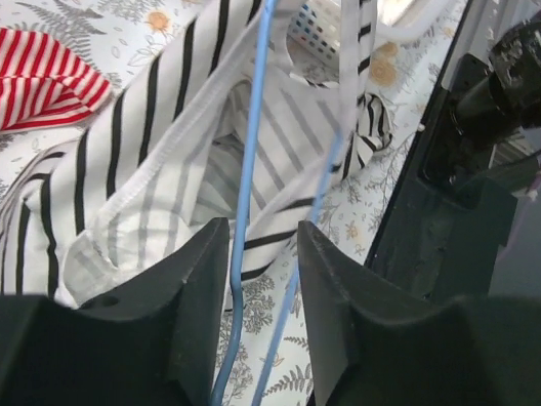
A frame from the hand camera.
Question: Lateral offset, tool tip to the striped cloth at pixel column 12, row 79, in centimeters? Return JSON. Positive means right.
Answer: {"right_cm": -18.4}

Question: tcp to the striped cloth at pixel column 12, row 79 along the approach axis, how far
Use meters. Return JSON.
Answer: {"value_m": 0.158}

